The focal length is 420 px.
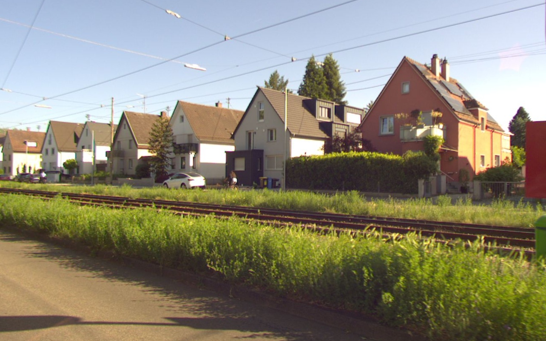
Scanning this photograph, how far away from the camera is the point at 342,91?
64.2 meters

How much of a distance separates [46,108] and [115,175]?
16.1 meters

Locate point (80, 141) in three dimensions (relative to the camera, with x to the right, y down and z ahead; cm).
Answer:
(-3336, -486, 7637)

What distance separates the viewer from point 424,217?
12.9 m

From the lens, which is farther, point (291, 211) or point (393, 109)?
point (393, 109)

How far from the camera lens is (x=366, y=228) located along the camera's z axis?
37.6ft

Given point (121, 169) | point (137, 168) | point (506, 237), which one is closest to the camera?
point (506, 237)

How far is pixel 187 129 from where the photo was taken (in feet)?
174

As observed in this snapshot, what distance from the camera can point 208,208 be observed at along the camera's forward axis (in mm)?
19292

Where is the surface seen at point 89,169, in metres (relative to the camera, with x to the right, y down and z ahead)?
(-29.88, -0.15, 71.82)

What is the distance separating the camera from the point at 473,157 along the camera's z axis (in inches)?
1230

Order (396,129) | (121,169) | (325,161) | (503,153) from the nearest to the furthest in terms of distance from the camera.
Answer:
(325,161), (396,129), (503,153), (121,169)

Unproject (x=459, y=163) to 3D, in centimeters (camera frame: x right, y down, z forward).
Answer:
(1327, -50, 2926)

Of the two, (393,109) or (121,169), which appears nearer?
(393,109)

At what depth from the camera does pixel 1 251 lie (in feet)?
28.3

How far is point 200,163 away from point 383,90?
1008 inches

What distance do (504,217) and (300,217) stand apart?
657 centimetres

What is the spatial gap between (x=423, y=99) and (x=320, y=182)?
32.7ft

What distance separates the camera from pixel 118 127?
216ft

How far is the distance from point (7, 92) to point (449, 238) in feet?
71.7

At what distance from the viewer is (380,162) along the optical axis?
26722 millimetres

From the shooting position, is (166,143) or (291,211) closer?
(291,211)

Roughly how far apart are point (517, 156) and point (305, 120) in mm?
20795
